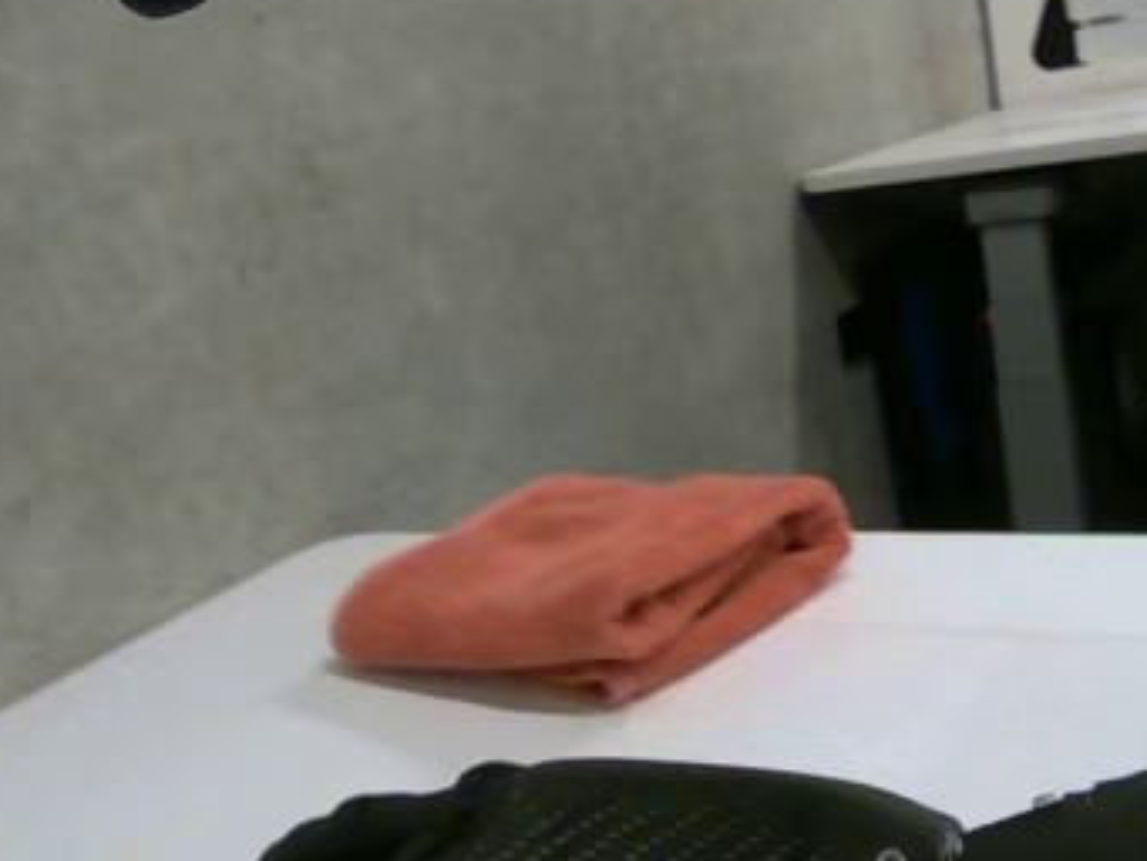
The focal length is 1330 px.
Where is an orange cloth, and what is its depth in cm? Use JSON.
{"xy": [597, 586], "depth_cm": 60.0}
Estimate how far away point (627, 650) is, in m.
0.586
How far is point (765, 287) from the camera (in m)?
1.709
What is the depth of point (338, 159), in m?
1.027
